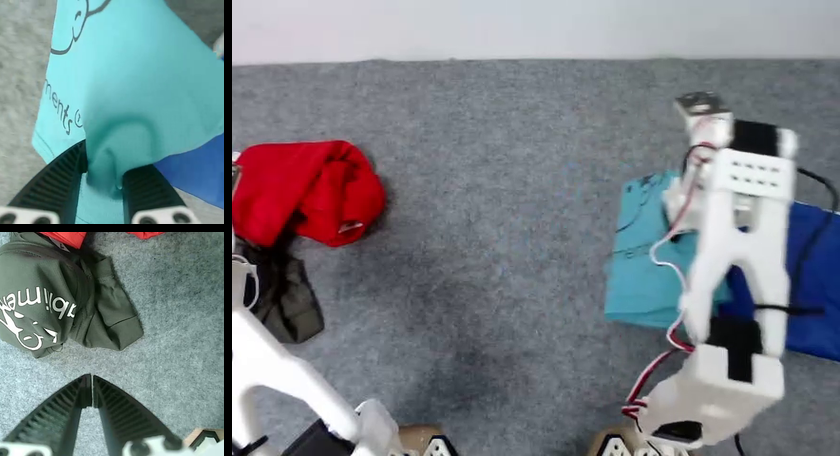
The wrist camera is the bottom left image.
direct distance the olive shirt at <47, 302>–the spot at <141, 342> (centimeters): 12.0
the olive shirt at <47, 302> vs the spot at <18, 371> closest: olive shirt at <47, 302>
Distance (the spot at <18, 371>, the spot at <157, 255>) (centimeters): 22.1
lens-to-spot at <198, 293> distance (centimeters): 22.4
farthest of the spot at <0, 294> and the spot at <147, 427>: spot at <0, 294>
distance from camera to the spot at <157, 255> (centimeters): 22.4
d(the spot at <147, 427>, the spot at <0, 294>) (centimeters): 16.3
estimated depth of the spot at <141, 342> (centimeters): 24.3
